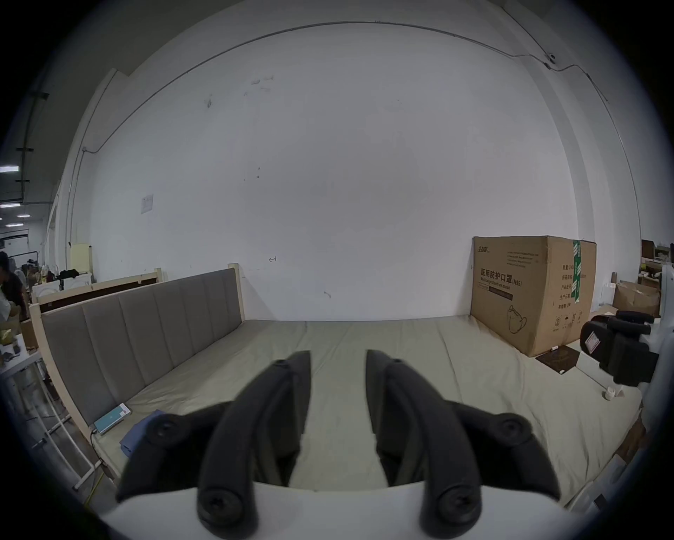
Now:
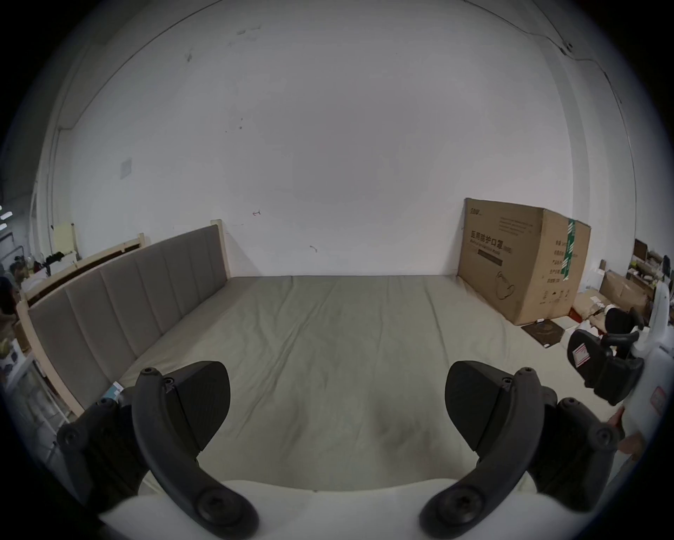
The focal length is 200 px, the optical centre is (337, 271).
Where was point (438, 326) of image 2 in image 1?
[451, 365]
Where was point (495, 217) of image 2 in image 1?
[501, 252]
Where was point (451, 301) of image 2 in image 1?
[465, 340]
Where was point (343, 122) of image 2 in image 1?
[353, 171]
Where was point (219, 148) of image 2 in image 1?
[238, 194]
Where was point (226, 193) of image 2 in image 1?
[243, 238]
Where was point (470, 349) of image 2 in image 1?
[484, 385]
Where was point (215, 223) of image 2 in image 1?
[232, 267]
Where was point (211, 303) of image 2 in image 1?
[225, 342]
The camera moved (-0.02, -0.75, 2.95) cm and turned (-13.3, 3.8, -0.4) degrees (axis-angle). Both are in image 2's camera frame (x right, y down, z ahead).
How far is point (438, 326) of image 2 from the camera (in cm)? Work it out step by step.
Match in image 1: (451, 365)
Lens distortion: too large to triangulate
Estimated depth ~ 66.3 cm
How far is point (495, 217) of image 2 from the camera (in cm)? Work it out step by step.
Match in image 1: (501, 252)
Lens distortion: too large to triangulate
Estimated depth ~ 75.0 cm
